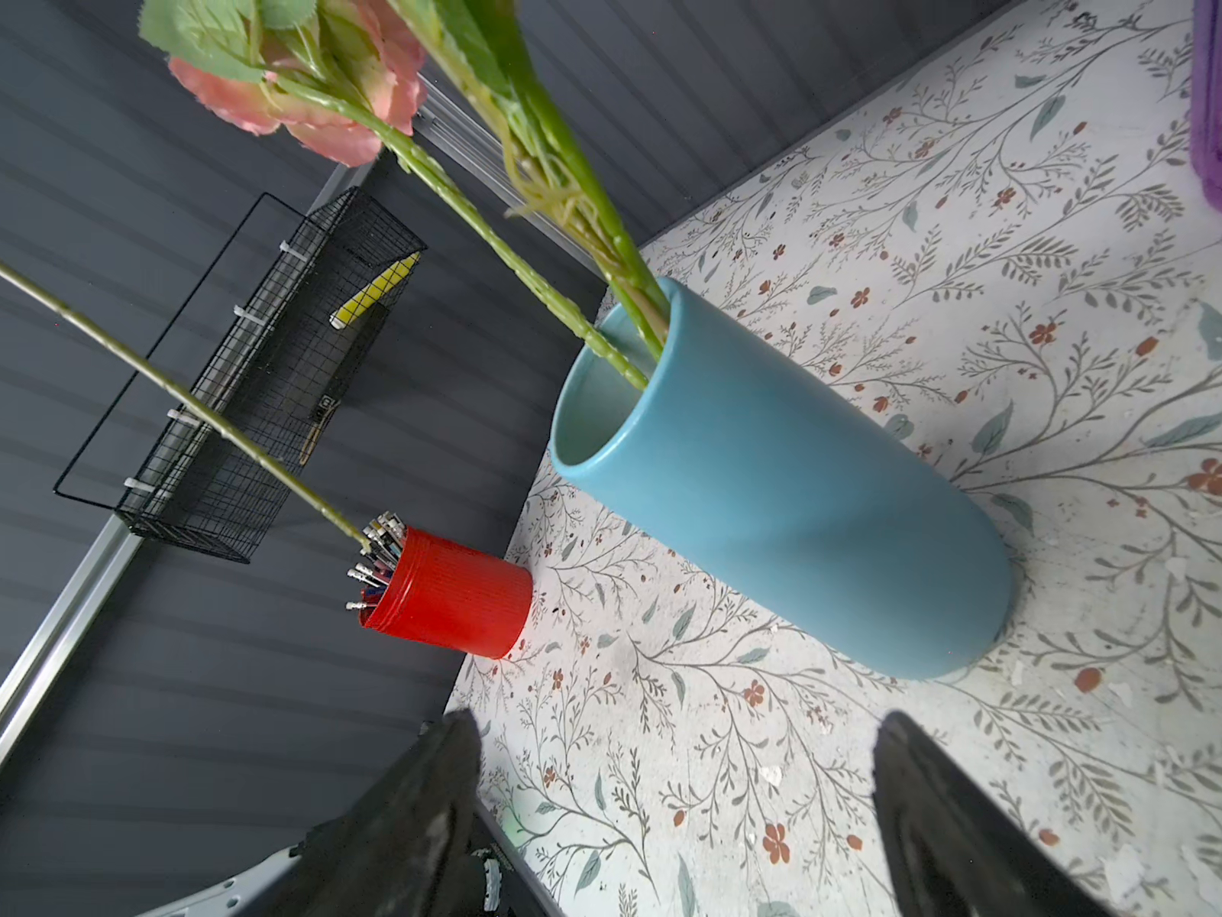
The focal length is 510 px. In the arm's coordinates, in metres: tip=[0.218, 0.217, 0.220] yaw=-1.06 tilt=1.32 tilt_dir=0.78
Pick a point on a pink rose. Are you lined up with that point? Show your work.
Pink rose: pixel (373, 43)
Where the gripper would land if lowered straight down: (1051, 845)
Offset right in the image ≈ -0.027 m
Offset up in the image ≈ 0.192 m
Image right, in the arm's axes = (cos(yaw), sin(yaw)) = (cos(-1.06), sin(-1.06)) = (0.489, -0.872)
Image up, in the arm's axes = (-sin(yaw), cos(yaw)) = (0.872, 0.489)
Move = offset right * image right + offset up * image up = -0.027 * (0.489, -0.872) + 0.192 * (0.872, 0.489) = (0.154, 0.117) m
New position = tip + move = (0.218, 0.217) + (0.154, 0.117) = (0.372, 0.334) m
Distance to move = sqrt(0.154^2 + 0.117^2) = 0.193 m
Lined up (within 0.02 m)? 0.193 >= 0.02, so no
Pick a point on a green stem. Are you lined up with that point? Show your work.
Green stem: pixel (414, 157)
Where the gripper would land if lowered straight down: (1051, 845)
Offset right in the image ≈ -0.033 m
Offset up in the image ≈ 0.160 m
Image right, in the arm's axes = (cos(yaw), sin(yaw)) = (cos(-1.06), sin(-1.06)) = (0.489, -0.872)
Image up, in the arm's axes = (-sin(yaw), cos(yaw)) = (0.872, 0.489)
Move = offset right * image right + offset up * image up = -0.033 * (0.489, -0.872) + 0.160 * (0.872, 0.489) = (0.123, 0.107) m
New position = tip + move = (0.218, 0.217) + (0.123, 0.107) = (0.341, 0.324) m
Distance to move = sqrt(0.123^2 + 0.107^2) = 0.163 m
Lined up (within 0.02 m)? 0.163 >= 0.02, so no
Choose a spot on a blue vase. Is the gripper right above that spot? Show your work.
Blue vase: pixel (735, 460)
Where the gripper would land if lowered straight down: (1051, 845)
Offset right in the image ≈ 0.004 m
Offset up in the image ≈ 0.075 m
Image right, in the arm's axes = (cos(yaw), sin(yaw)) = (cos(-1.06), sin(-1.06)) = (0.489, -0.872)
Image up, in the arm's axes = (-sin(yaw), cos(yaw)) = (0.872, 0.489)
Move = offset right * image right + offset up * image up = 0.004 * (0.489, -0.872) + 0.075 * (0.872, 0.489) = (0.067, 0.033) m
New position = tip + move = (0.218, 0.217) + (0.067, 0.033) = (0.285, 0.250) m
Distance to move = sqrt(0.067^2 + 0.033^2) = 0.075 m
Lined up (within 0.02 m)? 0.075 >= 0.02, so no
